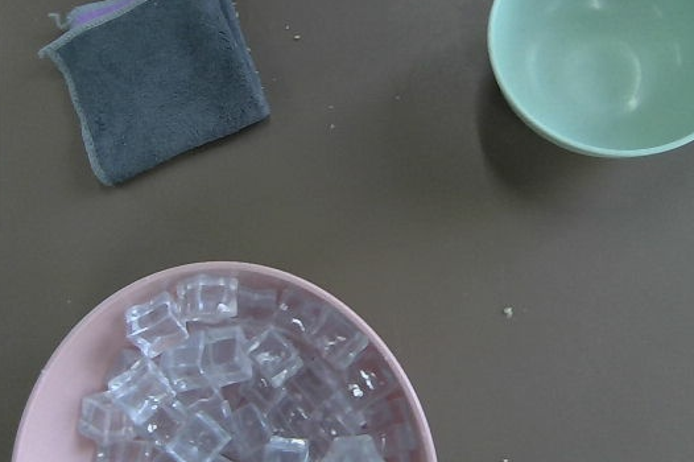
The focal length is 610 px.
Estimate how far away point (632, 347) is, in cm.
34.4
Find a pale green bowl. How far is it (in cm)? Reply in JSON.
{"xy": [623, 29], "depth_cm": 36.6}
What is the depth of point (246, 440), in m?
0.319
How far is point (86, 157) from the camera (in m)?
0.419
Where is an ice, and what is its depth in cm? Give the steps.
Pixel: (156, 329)
Edges: (129, 338), (177, 316)
Size in the image = sqrt((177 - 129)^2 + (338 - 316)^2) = 53 px
Real size: about 2.5 cm
Distance = focal length * real size / size in the image = 610 * 2.5 / 53 = 28.8 cm
